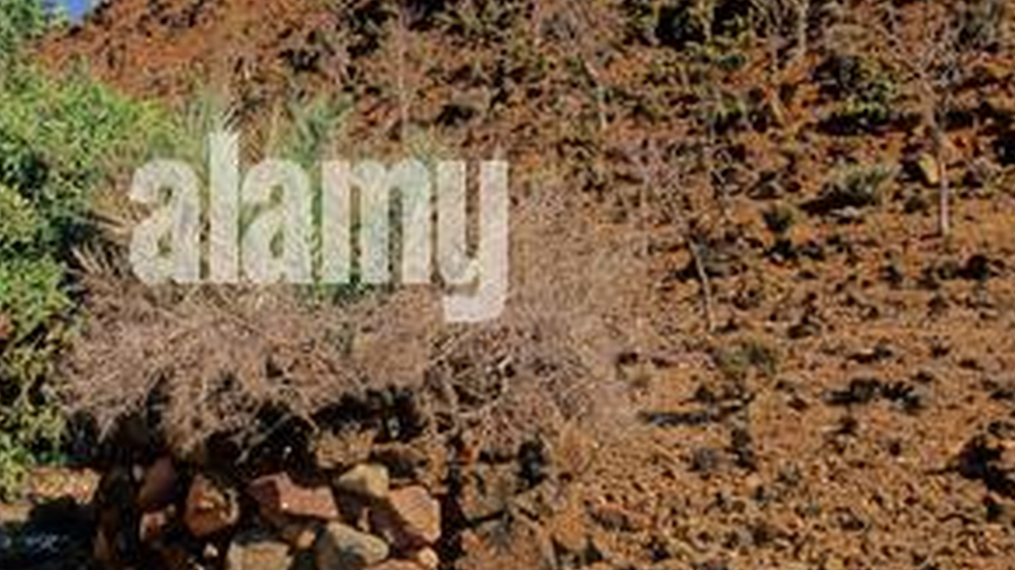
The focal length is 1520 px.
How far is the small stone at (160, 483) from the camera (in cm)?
542.2
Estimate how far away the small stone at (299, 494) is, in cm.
500.4
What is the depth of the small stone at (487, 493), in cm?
507.4
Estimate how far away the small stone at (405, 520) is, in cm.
498.4
